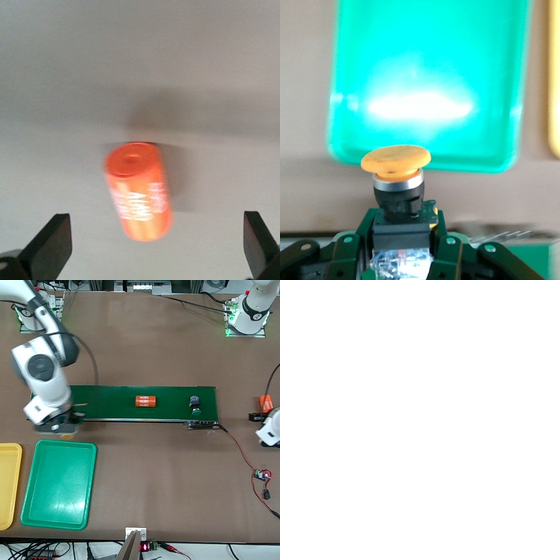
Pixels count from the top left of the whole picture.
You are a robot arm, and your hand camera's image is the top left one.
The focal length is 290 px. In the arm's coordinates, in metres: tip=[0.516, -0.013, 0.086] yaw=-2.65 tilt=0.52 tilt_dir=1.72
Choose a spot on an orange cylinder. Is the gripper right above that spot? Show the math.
Orange cylinder: pixel (137, 191)
Where the gripper would land: (185, 122)
Gap right in the picture ≈ -0.033 m
Gap up in the picture ≈ -0.045 m
Picture right, in the arm's axes = (cos(yaw), sin(yaw)) = (cos(-2.65), sin(-2.65)) = (-0.882, -0.472)
Picture up, in the arm's axes = (-sin(yaw), cos(yaw)) = (0.472, -0.882)
Move = gap right · picture right + gap up · picture up = -0.033 · (-0.882, -0.472) + (-0.045) · (0.472, -0.882) = (0.008, 0.055) m
New position = tip + move = (0.516, -0.013) + (0.008, 0.055) = (0.524, 0.042) m
Distance to move = √(0.008² + 0.055²) = 0.056 m
Lined up (within 0.02 m)? 0.056 ≥ 0.02, so no
